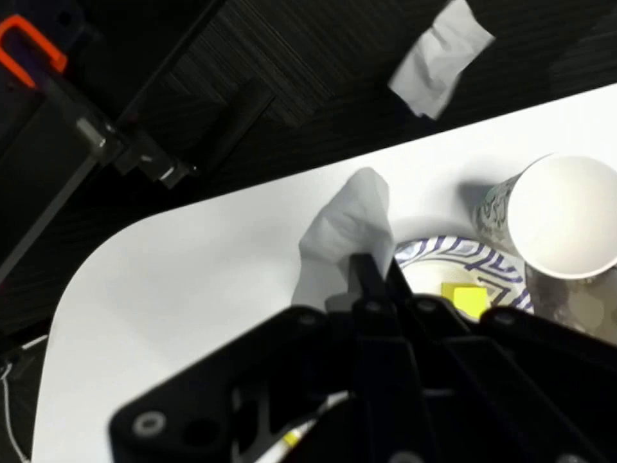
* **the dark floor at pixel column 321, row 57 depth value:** 122 centimetres
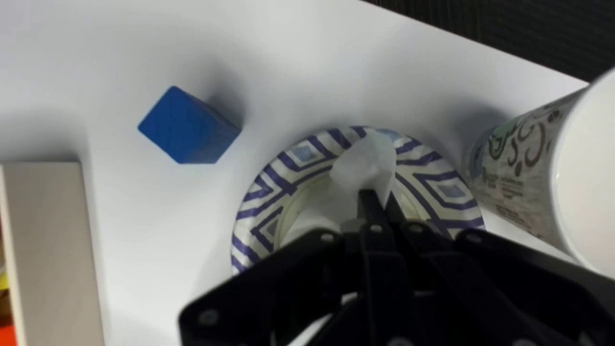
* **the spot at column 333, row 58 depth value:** 25 centimetres
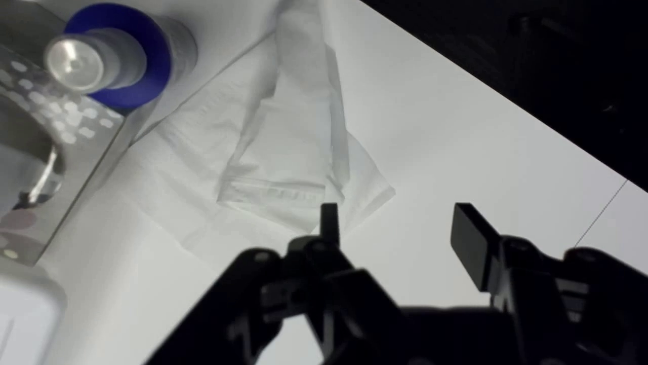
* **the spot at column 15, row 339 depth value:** 24 centimetres
